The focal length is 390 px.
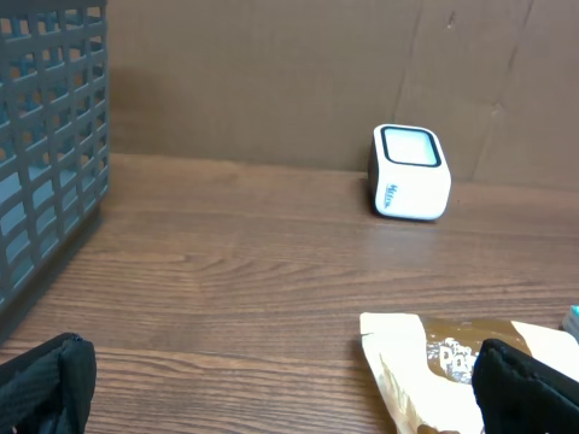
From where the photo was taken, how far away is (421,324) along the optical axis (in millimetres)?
282

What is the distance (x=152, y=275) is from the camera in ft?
1.20

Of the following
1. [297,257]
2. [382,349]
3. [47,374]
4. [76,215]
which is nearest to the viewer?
[47,374]

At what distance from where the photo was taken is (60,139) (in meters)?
0.30

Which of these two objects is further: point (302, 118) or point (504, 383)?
point (302, 118)

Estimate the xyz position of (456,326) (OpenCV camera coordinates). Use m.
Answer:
(0.120, 0.078, 0.283)

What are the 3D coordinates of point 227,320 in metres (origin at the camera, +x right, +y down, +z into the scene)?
(-0.052, 0.087, 0.328)

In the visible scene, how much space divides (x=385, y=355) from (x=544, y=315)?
0.21m

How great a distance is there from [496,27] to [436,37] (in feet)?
0.26

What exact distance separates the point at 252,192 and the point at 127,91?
0.833 ft

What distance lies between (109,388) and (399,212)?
0.37 metres

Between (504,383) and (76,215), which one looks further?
(76,215)

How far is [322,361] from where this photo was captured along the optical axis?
0.30 metres

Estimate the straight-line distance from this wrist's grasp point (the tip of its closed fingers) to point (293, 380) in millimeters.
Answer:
206

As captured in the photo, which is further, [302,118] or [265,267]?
[302,118]

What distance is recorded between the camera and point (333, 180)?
1.946 feet

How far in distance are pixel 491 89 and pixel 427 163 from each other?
0.601 feet

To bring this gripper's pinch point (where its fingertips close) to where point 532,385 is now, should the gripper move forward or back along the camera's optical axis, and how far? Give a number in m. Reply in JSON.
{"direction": "back", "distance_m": 0.020}

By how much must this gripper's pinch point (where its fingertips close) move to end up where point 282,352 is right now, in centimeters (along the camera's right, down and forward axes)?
(-0.2, 7.1, 20.9)

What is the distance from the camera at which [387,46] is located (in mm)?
543

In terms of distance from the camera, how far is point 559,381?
72mm

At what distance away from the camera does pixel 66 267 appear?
364 mm

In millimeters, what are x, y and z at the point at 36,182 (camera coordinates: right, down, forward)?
(-183, -25, 278)

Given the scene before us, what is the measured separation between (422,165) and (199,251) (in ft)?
0.95

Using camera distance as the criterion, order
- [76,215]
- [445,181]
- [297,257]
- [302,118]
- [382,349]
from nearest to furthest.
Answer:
[382,349] < [76,215] < [297,257] < [445,181] < [302,118]

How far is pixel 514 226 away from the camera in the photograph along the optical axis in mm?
519

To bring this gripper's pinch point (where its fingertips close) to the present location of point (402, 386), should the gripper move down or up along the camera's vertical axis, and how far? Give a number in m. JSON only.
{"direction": "down", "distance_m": 0.069}
